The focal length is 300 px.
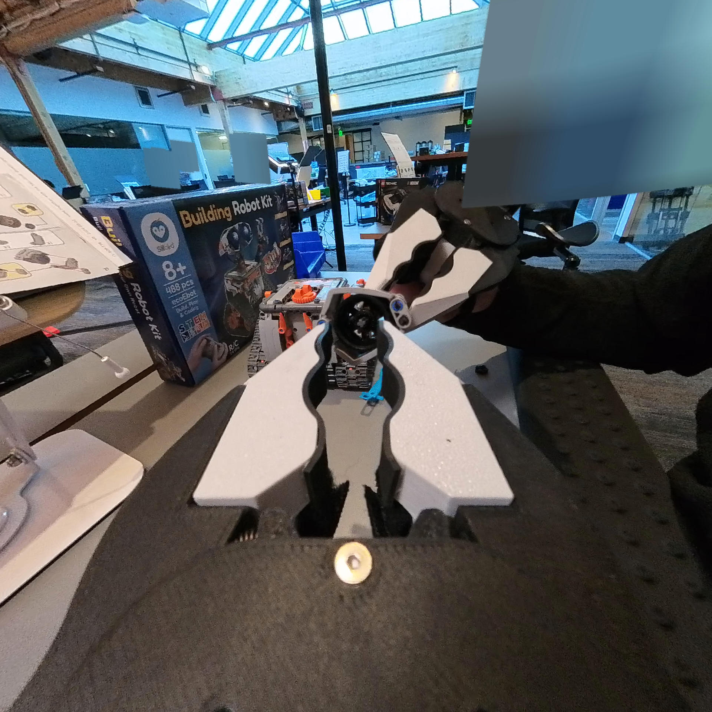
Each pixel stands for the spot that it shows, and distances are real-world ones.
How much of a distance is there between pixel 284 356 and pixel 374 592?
76 millimetres

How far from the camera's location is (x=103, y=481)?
0.934 ft

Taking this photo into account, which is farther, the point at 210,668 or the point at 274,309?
the point at 274,309

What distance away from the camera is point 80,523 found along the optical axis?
0.250m

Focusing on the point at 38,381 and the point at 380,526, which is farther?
the point at 38,381

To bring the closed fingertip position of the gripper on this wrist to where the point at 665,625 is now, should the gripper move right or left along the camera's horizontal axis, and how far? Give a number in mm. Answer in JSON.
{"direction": "right", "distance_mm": 163}

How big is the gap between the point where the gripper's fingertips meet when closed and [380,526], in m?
0.168

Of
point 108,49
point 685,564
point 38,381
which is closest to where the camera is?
point 685,564

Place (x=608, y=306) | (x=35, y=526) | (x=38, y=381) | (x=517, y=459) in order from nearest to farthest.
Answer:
1. (x=517, y=459)
2. (x=35, y=526)
3. (x=608, y=306)
4. (x=38, y=381)

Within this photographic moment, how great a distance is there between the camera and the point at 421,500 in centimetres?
6.7

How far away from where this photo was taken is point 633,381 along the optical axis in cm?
149.6

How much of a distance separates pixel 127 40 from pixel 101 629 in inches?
319.24

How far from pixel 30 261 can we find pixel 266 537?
0.328m

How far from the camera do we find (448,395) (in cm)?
8.9

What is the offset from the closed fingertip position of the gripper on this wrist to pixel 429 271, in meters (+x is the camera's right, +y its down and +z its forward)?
(0.061, -0.054, 0.094)

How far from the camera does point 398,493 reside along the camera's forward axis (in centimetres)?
7.2

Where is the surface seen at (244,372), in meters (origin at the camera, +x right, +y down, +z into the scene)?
(-0.162, 0.023, 0.434)

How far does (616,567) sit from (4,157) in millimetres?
592

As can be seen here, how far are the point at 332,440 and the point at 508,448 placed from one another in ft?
0.829

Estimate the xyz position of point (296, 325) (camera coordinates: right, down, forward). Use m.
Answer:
(-0.071, -0.036, 0.353)

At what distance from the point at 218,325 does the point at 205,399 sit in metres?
0.111

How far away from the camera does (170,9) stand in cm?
326.0

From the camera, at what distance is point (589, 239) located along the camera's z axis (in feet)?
1.896

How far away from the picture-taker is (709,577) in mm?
174

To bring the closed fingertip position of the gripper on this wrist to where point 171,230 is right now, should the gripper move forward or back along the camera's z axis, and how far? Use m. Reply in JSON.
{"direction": "forward", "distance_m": 0.191}

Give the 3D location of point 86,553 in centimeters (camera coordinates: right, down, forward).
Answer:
(-21.0, 15.3, 23.2)

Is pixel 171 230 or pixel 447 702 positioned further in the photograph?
pixel 171 230
